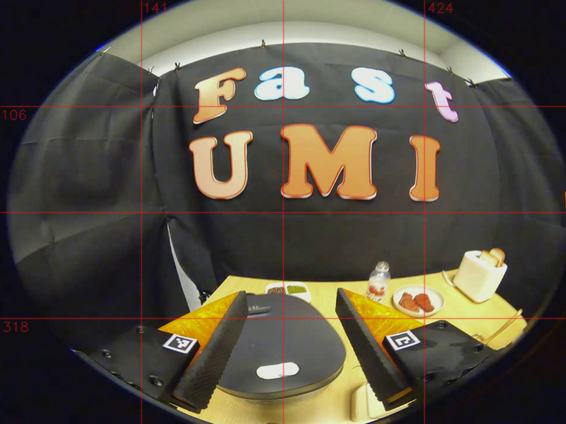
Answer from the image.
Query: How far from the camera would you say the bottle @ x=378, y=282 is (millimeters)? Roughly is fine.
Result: That's 452 millimeters.
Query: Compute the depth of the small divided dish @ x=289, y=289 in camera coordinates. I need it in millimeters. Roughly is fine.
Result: 658 millimeters, roughly.
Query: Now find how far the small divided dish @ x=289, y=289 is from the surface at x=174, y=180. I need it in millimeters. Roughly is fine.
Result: Estimated: 791 millimeters.
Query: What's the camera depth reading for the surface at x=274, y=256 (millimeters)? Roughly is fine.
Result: That's 790 millimeters.
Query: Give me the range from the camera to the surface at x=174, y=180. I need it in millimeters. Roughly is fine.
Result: Depth: 827 millimeters.
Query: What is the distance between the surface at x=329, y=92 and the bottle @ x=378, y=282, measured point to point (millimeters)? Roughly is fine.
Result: I get 798 millimeters.
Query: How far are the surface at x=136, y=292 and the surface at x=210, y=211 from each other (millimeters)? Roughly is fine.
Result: The distance is about 577 millimeters.
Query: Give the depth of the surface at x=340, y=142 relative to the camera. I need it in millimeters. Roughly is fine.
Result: It's 634 millimeters away.
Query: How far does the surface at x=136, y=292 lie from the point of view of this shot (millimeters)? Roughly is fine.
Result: Roughly 581 millimeters from the viewpoint.
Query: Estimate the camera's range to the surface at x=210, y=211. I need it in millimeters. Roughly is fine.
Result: Estimated at 829 millimeters.
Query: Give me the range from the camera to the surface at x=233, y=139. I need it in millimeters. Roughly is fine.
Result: I'd estimate 704 millimeters.
